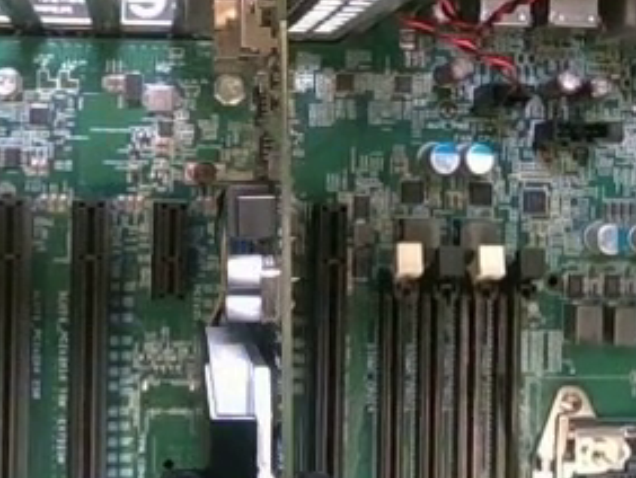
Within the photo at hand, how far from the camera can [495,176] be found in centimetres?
24.9

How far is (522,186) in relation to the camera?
0.250m

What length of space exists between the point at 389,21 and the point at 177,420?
120 millimetres

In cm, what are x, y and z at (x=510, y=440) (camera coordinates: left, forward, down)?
(-5.0, 25.0, 5.3)

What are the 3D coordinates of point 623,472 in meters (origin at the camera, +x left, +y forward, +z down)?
(-0.080, 0.257, 0.061)

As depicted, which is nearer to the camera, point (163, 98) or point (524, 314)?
point (163, 98)

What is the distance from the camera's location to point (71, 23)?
21.1cm

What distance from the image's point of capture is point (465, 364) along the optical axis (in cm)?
24.7

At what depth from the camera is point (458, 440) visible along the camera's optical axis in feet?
0.812

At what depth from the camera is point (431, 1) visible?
228mm

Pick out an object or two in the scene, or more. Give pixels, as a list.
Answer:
- gpu [237,382]

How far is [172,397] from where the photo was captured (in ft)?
0.770

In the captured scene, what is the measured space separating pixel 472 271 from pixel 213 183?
7.0cm

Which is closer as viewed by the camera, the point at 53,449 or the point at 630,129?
the point at 53,449

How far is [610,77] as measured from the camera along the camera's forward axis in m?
0.253

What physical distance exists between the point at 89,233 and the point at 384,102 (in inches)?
3.39

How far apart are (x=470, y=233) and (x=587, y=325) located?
0.039 m

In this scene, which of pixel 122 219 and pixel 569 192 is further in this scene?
pixel 569 192
